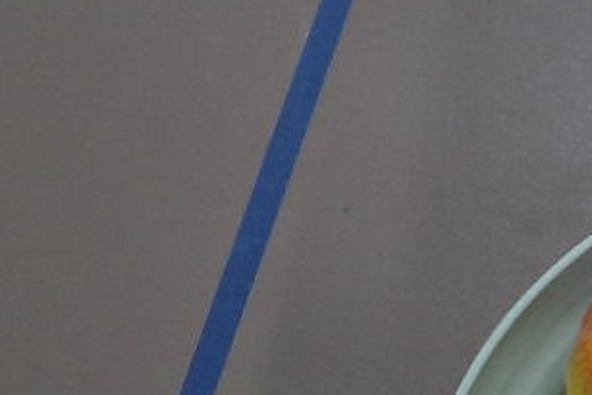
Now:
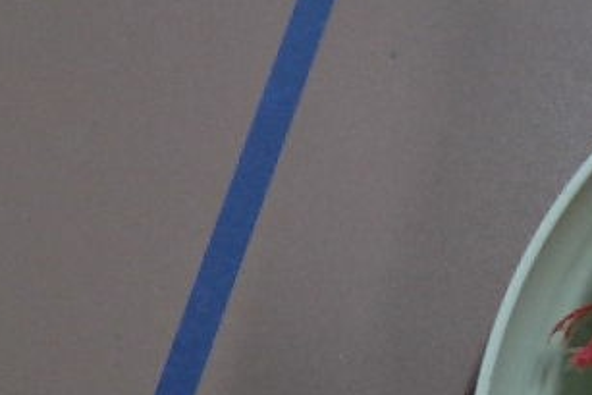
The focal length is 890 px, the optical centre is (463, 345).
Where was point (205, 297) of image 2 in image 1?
out of view
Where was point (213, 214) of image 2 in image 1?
[189, 350]
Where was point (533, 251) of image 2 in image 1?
[462, 391]
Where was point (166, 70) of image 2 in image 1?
[149, 223]
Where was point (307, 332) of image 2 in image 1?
out of view
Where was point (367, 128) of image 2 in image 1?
[324, 273]
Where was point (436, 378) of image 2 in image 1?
out of view
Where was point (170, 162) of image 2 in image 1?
[152, 304]
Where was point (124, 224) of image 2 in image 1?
[112, 359]
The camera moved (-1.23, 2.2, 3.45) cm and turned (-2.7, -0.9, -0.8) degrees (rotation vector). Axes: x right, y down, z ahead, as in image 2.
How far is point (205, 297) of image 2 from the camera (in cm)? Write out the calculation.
Match in image 1: out of view, so can't triangulate
Depth ≈ 22.8 cm
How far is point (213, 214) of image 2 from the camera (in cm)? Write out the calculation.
Match in image 1: (189, 350)
Lens distortion: small
Corrected for the turn = (189, 350) rotated by (2.7, 0.9, 0.8) degrees = (204, 304)
Shift in y = 304 - 214 = 90 px
Pixels from centre = 304 - 345 = -41 px
Depth = (focal length * move down - pixels from centre * move ahead) / shift = (890 * 2.2 - (-41) * 3.45) / 90 = (1958 - (-141.45)) / 90 = 2099.45 / 90 = 23.3 cm
